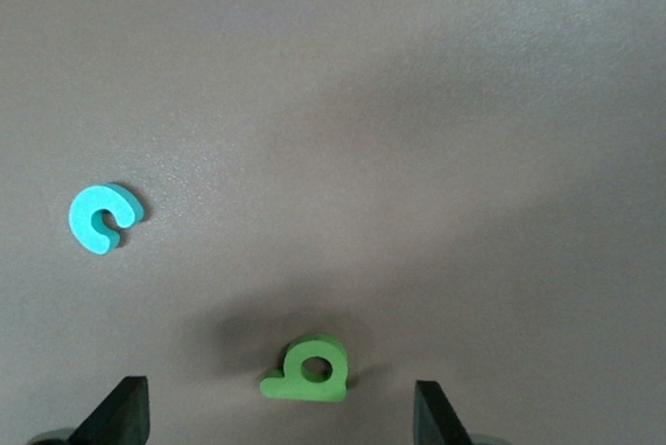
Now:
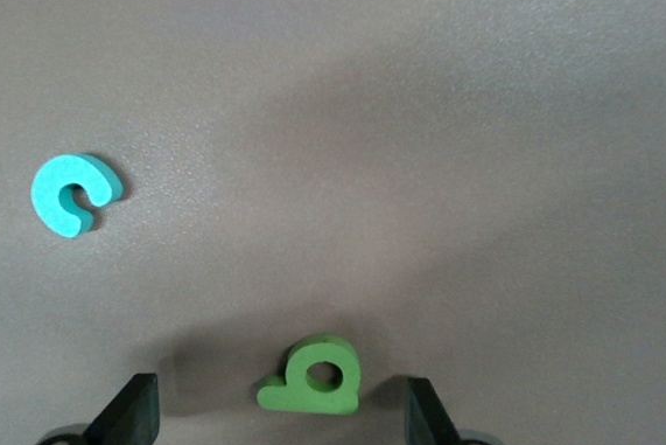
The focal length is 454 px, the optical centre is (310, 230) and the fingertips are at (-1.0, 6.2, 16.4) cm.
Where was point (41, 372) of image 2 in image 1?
[78, 366]
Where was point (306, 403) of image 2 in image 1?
[301, 392]
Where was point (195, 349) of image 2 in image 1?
[206, 346]
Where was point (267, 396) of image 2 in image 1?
[269, 386]
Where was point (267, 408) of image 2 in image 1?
[269, 396]
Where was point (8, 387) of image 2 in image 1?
[51, 379]
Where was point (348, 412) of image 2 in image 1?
[337, 400]
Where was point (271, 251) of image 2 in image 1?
[270, 262]
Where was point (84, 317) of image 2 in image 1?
[113, 320]
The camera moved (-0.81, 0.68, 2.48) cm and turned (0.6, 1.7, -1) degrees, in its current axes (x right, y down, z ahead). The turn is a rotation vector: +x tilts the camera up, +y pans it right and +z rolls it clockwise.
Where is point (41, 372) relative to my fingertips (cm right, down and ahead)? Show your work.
Match in image 1: (78, 366)
Lens distortion: small
Corrected for the turn = (78, 366) rotated by (-0.6, -1.7, 1) degrees = (58, 369)
Disparity in x = 58 - 41 = 17 px
Pixels from centre = 58 - 310 = -252 px
Depth = (focal length * move right - pixels from centre * move ahead) / disparity = (454 * (-0.81) - (-252) * 2.48) / 17 = (-367.74 - (-624.96)) / 17 = 257.22 / 17 = 15.1 cm
Right of the camera ≈ -9.1 cm
Down from the camera ≈ 4.8 cm
From the fingertips = (right, down, depth) - fingertips = (-9.1, 4.8, 15.1) - (-1.0, 6.2, 16.4) = (-8.1, -1.4, -1.3) cm
Would closing now pinch that exact spot? no
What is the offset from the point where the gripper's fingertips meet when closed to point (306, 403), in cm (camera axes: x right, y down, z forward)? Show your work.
Match in image 1: (301, 392)
Lens distortion: small
Corrected for the turn = (301, 392) rotated by (-0.6, -1.7, 1) degrees = (285, 397)
Disparity in x = 285 - 306 = -21 px
Pixels from centre = 285 - 310 = -25 px
Depth = (focal length * move right - pixels from centre * move ahead) / disparity = (454 * (-0.81) - (-25) * 2.48) / (-21) = (-367.74 - (-62)) / (-21) = -305.74 / (-21) = 14.6 cm
Right of the camera = (x - centre x) * depth / focal length = (306 - 310) * 14.6 / 454 = -0.1 cm
Down from the camera = (y - centre y) * depth / focal length = (403 - 230) * 14.6 / 454 = 5.6 cm
From the fingertips = (right, down, depth) - fingertips = (-0.1, 5.6, 14.6) - (-1.0, 6.2, 16.4) = (0.9, -0.6, -1.8) cm
Would closing now pinch that exact spot? yes
